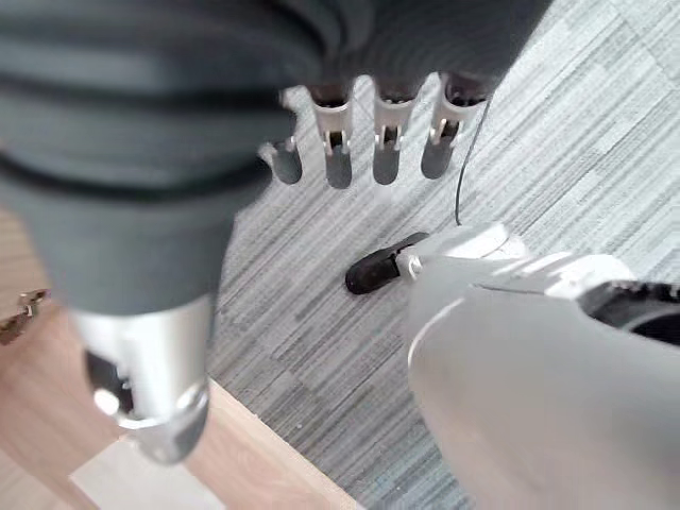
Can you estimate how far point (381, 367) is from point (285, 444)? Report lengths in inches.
9.9
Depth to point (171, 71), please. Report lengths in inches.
1.8
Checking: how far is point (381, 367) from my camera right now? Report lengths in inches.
26.7
